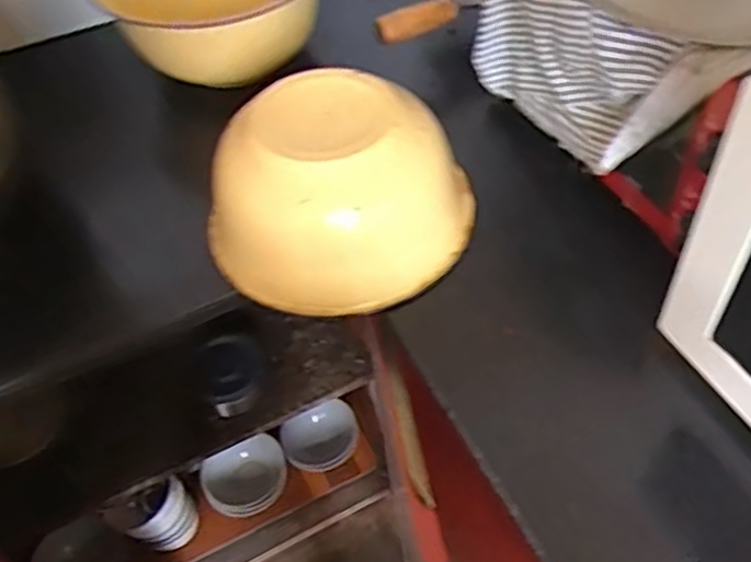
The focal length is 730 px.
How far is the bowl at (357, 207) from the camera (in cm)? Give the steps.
Endpoints: (211, 197), (475, 197)
True size: about 22.8 cm
Size in the image = 475 - 211 = 264 px
Distance from the camera = focal length * true size / size in the image = 730 * 22.8 / 264 = 63.0 cm
